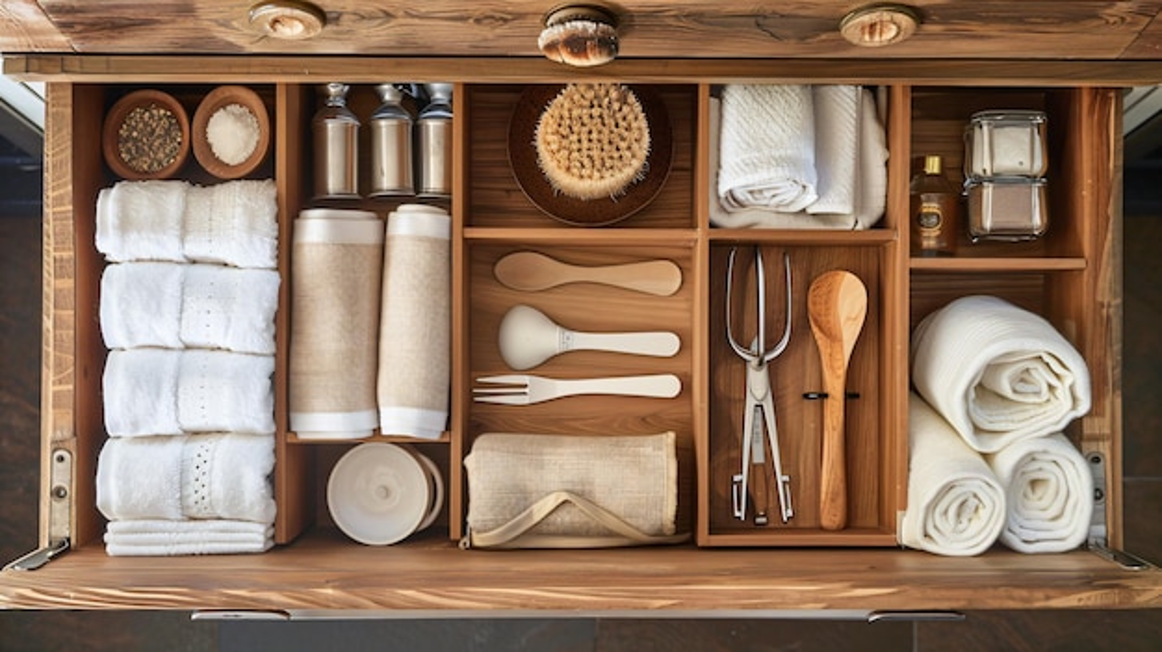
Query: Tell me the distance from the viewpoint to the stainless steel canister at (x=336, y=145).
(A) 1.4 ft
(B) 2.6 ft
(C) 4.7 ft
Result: C
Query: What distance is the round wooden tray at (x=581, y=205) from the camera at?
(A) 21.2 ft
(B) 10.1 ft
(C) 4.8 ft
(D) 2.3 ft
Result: C
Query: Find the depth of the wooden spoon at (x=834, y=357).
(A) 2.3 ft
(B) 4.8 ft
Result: B
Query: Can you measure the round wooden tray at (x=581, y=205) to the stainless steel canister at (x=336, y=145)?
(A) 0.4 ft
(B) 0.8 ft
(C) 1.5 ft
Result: B
